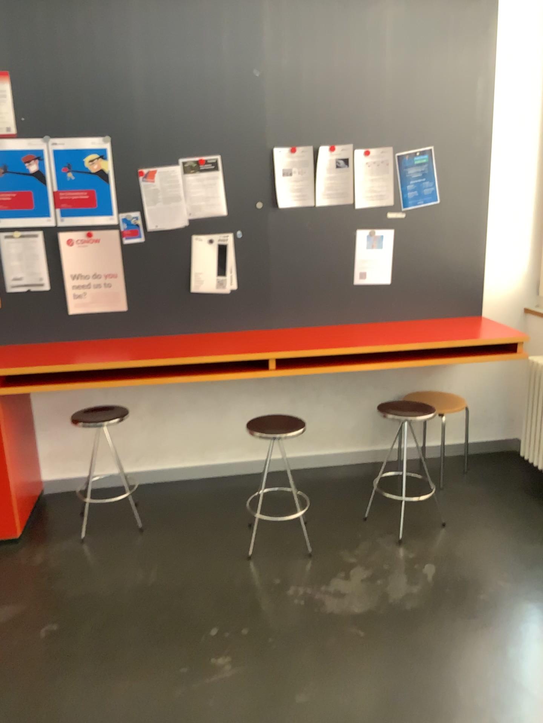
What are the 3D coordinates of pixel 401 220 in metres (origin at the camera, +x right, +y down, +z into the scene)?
(0.73, -0.74, 3.36)

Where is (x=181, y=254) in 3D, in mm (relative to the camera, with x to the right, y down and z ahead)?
(-477, -532, 3232)

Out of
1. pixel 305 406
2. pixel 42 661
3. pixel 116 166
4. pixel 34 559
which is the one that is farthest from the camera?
pixel 305 406

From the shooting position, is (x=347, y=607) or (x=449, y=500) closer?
(x=347, y=607)

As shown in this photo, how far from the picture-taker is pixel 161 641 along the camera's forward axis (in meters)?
2.25

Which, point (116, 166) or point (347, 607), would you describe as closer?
point (347, 607)

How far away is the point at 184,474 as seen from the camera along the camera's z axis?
11.8 ft

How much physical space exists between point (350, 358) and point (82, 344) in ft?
4.48

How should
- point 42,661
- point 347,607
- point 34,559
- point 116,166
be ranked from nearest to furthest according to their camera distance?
point 42,661 → point 347,607 → point 34,559 → point 116,166

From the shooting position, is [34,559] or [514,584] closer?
[514,584]

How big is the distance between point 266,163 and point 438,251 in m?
1.09

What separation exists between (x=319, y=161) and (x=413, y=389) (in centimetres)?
149

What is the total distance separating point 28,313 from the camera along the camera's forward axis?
3191 mm

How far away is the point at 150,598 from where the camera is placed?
98.3 inches

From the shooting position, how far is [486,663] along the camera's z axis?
2104 millimetres

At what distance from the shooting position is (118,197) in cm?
313

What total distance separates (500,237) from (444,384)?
938mm

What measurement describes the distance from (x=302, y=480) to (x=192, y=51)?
7.77 feet

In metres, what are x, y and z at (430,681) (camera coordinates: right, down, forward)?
(0.54, 1.10, 2.03)

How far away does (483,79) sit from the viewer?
323 centimetres

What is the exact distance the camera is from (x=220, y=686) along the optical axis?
2047mm

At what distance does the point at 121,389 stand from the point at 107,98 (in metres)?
1.48

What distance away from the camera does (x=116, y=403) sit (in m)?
3.46
